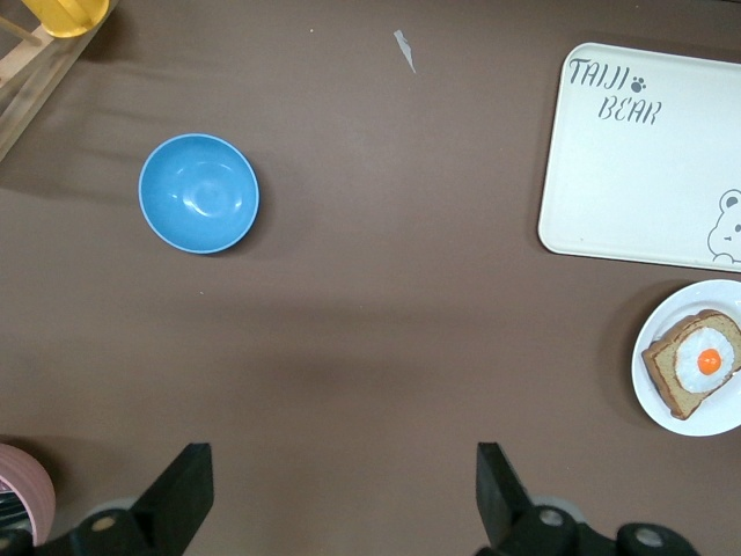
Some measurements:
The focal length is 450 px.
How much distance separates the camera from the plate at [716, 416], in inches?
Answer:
about 24.8 inches
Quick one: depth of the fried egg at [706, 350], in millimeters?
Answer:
about 597 millimeters
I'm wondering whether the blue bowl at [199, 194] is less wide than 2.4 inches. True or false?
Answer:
false
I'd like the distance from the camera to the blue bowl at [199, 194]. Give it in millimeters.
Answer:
about 549 millimeters
